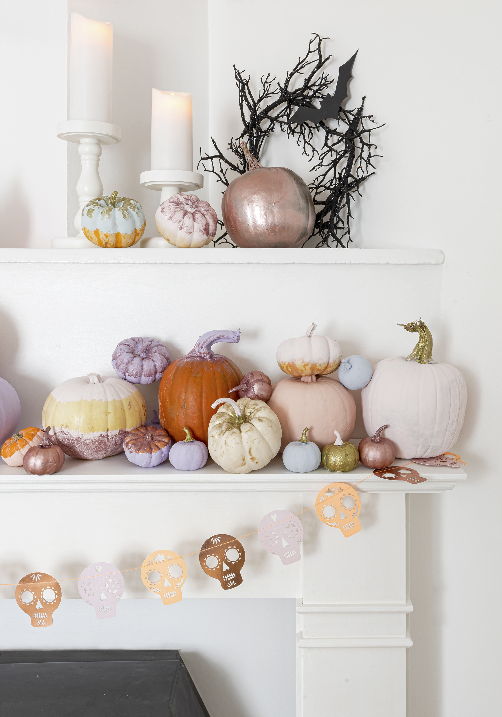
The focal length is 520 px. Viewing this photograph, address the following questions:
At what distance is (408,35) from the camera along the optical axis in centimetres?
97

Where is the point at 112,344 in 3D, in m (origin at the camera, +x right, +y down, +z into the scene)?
(-0.27, -0.03, 1.01)

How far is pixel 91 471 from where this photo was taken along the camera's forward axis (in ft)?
2.82

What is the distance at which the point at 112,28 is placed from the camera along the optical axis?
1210mm

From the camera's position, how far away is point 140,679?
3.58ft

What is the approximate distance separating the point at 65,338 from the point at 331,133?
70cm

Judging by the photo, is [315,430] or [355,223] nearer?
[315,430]

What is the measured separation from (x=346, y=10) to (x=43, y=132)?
744 millimetres

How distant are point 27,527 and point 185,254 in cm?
57

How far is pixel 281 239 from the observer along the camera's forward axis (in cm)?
99

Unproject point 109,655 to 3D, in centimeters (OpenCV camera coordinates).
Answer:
(-32, 67, 116)

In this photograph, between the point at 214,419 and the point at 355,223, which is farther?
the point at 355,223

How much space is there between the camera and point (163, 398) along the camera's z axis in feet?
2.98

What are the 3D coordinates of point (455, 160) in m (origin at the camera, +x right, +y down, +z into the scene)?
(0.37, -0.36, 0.93)

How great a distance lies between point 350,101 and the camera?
3.56 ft

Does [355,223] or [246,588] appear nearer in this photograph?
[246,588]

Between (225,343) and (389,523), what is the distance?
0.45 meters

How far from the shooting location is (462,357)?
3.15ft

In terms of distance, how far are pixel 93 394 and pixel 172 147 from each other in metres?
0.56

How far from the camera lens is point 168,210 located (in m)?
0.97

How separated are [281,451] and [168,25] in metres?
1.19
